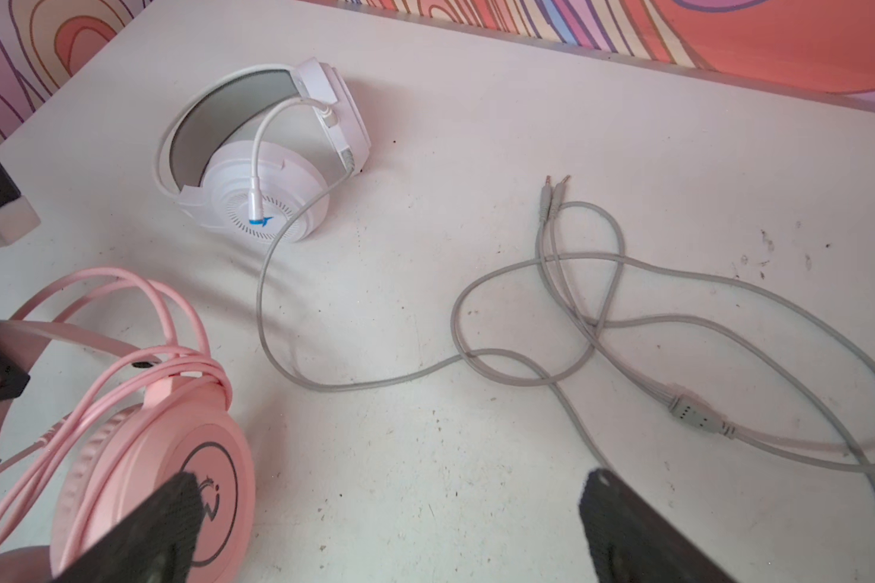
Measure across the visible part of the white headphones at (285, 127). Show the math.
Real span ≈ 17.0 cm
Opposite edges: (181, 209), (343, 82)
Span in pixels = √((343 − 181)² + (209 − 82)²) = 206 px
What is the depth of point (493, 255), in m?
0.335
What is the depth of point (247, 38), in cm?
53.5
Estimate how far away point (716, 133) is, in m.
0.354
